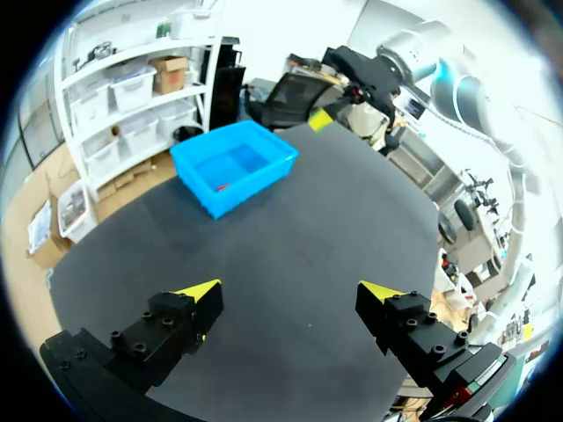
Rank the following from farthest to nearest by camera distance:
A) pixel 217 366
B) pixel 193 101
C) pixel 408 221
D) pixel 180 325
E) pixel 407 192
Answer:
pixel 193 101 > pixel 407 192 > pixel 408 221 > pixel 217 366 > pixel 180 325

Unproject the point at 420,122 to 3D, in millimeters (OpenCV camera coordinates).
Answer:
(1909, -1356, 1969)

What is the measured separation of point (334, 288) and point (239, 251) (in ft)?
0.601

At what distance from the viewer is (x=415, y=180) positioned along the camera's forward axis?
100.26 inches

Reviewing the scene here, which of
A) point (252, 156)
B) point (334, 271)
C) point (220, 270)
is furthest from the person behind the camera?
point (252, 156)

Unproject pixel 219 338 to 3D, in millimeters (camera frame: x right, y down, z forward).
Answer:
(-100, 176, 210)

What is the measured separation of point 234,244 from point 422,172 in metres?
3.180

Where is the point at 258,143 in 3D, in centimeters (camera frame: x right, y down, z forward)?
(-8.1, -18.5, 45.0)

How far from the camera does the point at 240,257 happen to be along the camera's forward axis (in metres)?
0.296

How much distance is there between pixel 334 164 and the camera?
557mm

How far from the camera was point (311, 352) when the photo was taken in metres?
0.235

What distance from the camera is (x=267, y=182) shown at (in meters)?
0.396

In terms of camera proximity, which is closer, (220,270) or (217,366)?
(217,366)

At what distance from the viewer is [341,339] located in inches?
10.17

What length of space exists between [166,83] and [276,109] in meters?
0.838

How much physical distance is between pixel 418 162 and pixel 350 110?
1328mm

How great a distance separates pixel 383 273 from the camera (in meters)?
0.367

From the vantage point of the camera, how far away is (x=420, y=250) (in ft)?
1.520

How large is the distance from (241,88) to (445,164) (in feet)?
8.966

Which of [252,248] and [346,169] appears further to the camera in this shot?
[346,169]

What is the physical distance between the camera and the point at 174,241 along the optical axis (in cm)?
27.1

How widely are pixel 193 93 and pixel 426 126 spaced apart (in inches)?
112.40

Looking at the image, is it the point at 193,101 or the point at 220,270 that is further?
the point at 193,101
